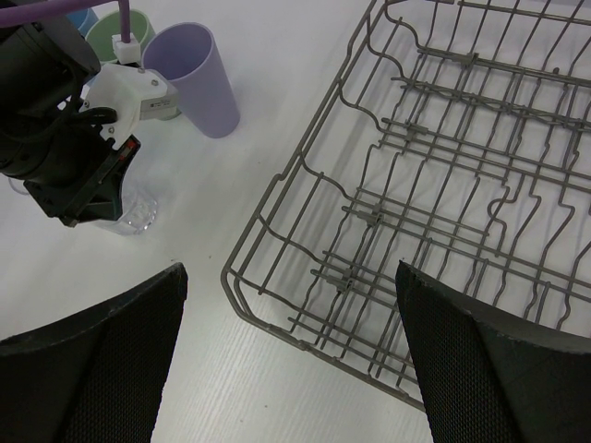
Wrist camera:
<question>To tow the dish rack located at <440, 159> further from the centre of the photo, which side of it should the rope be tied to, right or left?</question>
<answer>right</answer>
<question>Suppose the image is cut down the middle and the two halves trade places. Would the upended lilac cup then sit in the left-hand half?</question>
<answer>no</answer>
